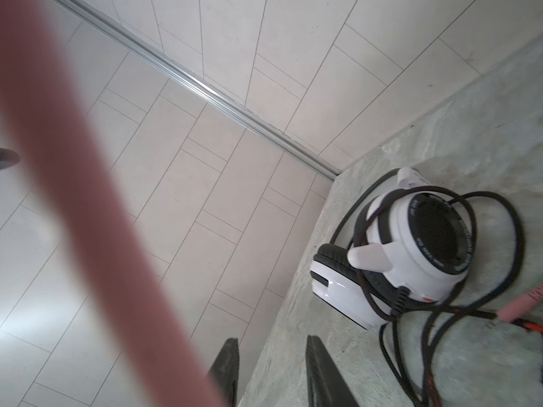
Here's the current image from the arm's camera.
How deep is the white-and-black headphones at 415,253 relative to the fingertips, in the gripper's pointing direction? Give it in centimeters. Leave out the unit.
8
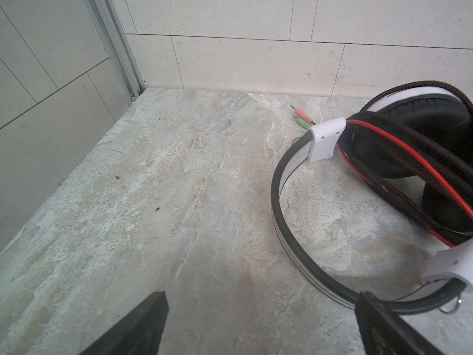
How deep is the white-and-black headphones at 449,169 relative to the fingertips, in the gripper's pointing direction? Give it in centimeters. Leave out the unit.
8
